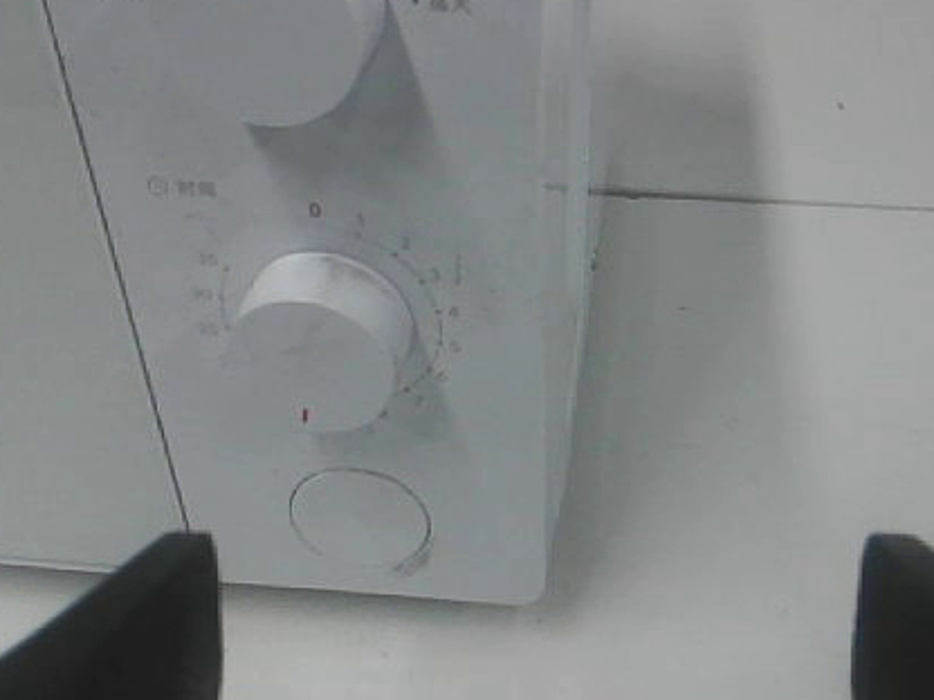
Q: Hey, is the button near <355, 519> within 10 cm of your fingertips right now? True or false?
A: false
